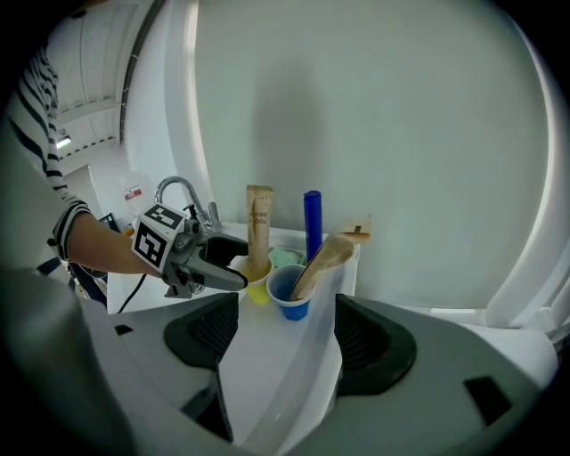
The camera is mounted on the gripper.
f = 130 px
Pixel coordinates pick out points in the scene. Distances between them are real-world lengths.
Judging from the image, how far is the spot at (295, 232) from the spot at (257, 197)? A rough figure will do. 199 millimetres.
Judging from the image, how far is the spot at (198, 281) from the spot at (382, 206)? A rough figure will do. 495 millimetres.
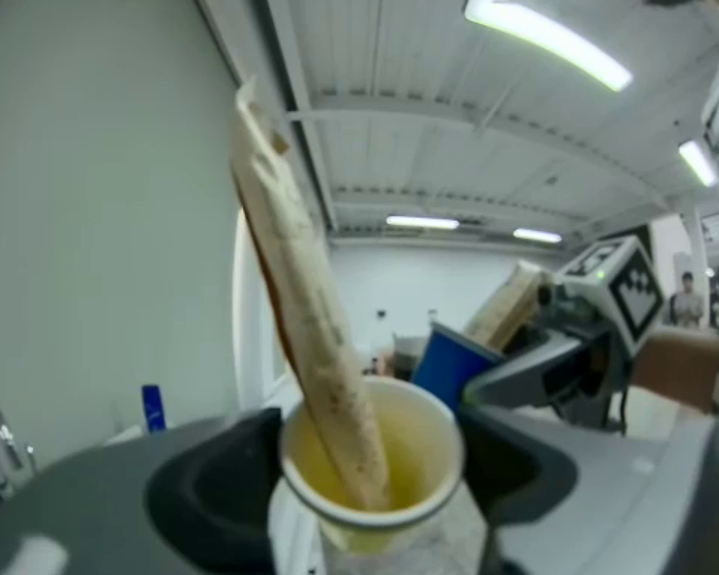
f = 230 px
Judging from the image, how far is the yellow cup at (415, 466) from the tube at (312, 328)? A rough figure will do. 81 millimetres.
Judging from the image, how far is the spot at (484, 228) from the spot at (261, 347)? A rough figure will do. 4247 millimetres.
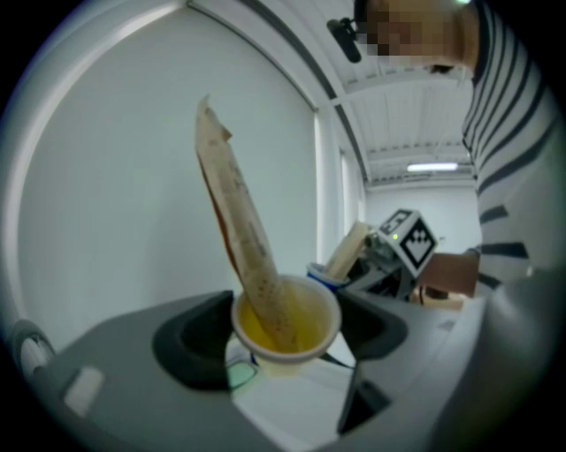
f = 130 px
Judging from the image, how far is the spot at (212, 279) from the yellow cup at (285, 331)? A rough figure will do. 436 millimetres.
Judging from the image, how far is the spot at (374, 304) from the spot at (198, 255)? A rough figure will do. 467 millimetres.
